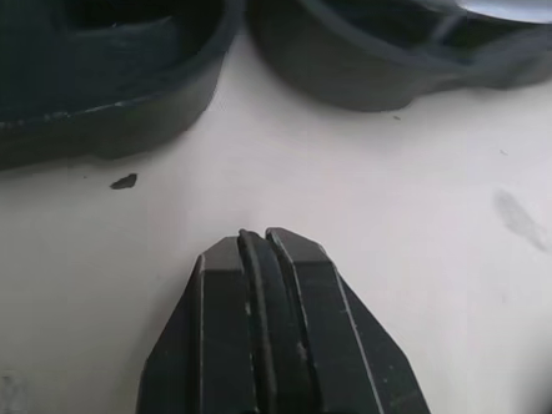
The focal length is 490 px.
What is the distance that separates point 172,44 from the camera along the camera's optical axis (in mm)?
108

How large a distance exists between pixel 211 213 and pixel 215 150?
16 millimetres

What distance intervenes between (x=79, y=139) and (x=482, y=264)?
9.6 centimetres

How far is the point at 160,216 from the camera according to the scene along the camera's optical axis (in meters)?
0.10

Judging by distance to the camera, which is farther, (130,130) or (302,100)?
(302,100)

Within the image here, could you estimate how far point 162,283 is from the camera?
100 mm

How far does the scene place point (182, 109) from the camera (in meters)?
0.10

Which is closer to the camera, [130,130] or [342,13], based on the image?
[130,130]

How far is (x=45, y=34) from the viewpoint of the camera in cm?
10.3

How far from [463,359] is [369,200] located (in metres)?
0.04

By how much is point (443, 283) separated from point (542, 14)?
6.8cm

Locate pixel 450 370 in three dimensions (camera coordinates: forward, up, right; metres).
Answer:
(0.109, -0.035, 0.037)

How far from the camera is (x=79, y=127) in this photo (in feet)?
0.27

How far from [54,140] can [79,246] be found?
0.03 m

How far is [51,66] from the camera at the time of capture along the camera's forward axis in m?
0.10

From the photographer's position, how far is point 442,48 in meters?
0.12

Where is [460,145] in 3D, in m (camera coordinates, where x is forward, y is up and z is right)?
(0.129, 0.016, 0.047)

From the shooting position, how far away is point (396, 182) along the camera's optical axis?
121 mm

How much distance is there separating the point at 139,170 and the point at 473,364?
0.09m

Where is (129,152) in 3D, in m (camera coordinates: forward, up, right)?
(0.101, 0.012, -0.032)
